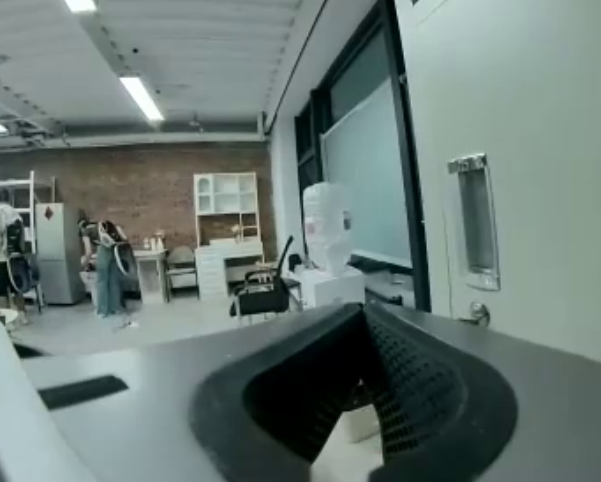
What depth would a depth sensor at the camera report for point (x=545, y=59) in m?
0.09 metres
What depth would a depth sensor at the camera report for point (x=163, y=75) in m?
2.72 metres
What depth would a depth sensor at the camera report for point (x=369, y=145) in m?
1.90 metres
What depth would a depth sensor at the camera report for point (x=277, y=191) in m?
4.09 metres
What depth would a depth sensor at the camera report for point (x=349, y=129) in m?
2.21 metres
What depth would a depth sensor at the camera report for point (x=245, y=50) in m?
2.38 metres
i need the depth for point (x=344, y=99)
(in m)
2.35 metres
Report the point-to-point distance between point (x=277, y=191) and point (x=245, y=50). (in m)
2.11 metres
